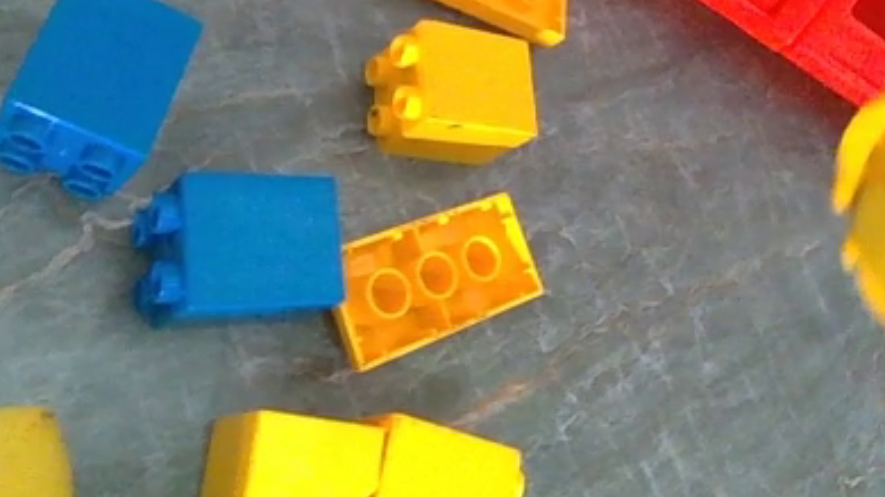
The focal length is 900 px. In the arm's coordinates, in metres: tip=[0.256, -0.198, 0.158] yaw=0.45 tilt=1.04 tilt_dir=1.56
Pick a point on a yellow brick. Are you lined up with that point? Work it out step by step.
Yellow brick: pixel (434, 275)
Where the gripper would land if lowered straight down: (116, 490)
Gap right in the picture ≈ 0.073 m
Gap up in the picture ≈ 0.056 m
Picture right, in the arm's axes = (cos(yaw), sin(yaw)) = (cos(0.45), sin(0.45)) = (0.900, 0.435)
Picture up, in the arm's axes = (-sin(yaw), cos(yaw)) = (-0.435, 0.900)
Move = gap right × picture right + gap up × picture up = 0.073 × (0.900, 0.435) + 0.056 × (-0.435, 0.900) = (0.041, 0.082) m
Goal = tip + move = (0.256, -0.198) + (0.041, 0.082) = (0.297, -0.116) m
Distance to move = √(0.041² + 0.082²) = 0.092 m
Lined up (within 0.02 m)? 0.092 ≥ 0.02, so no
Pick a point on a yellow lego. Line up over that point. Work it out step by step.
Yellow lego: pixel (454, 87)
Where the gripper would land if lowered straight down: (116, 490)
Gap right in the picture ≈ 0.069 m
Gap up in the picture ≈ 0.108 m
Picture right, in the arm's axes = (cos(yaw), sin(yaw)) = (cos(0.45), sin(0.45)) = (0.900, 0.435)
Picture up, in the arm's axes = (-sin(yaw), cos(yaw)) = (-0.435, 0.900)
Move = gap right × picture right + gap up × picture up = 0.069 × (0.900, 0.435) + 0.108 × (-0.435, 0.900) = (0.015, 0.127) m
Goal = tip + move = (0.256, -0.198) + (0.015, 0.127) = (0.271, -0.071) m
Distance to move = √(0.015² + 0.127²) = 0.128 m
Lined up before the move (within 0.02 m)? 0.128 ≥ 0.02, so no
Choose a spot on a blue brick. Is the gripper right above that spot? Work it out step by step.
Blue brick: pixel (91, 94)
Where the gripper would land if lowered straight down: (116, 490)
Gap right in the picture ≈ -0.026 m
Gap up in the picture ≈ 0.079 m
Picture right, in the arm's axes = (cos(yaw), sin(yaw)) = (cos(0.45), sin(0.45)) = (0.900, 0.435)
Picture up, in the arm's axes = (-sin(yaw), cos(yaw)) = (-0.435, 0.900)
Move = gap right × picture right + gap up × picture up = -0.026 × (0.900, 0.435) + 0.079 × (-0.435, 0.900) = (-0.058, 0.060) m
Goal = tip + move = (0.256, -0.198) + (-0.058, 0.060) = (0.198, -0.138) m
Distance to move = √((-0.058)² + 0.060²) = 0.083 m
Lined up (within 0.02 m)? 0.083 ≥ 0.02, so no
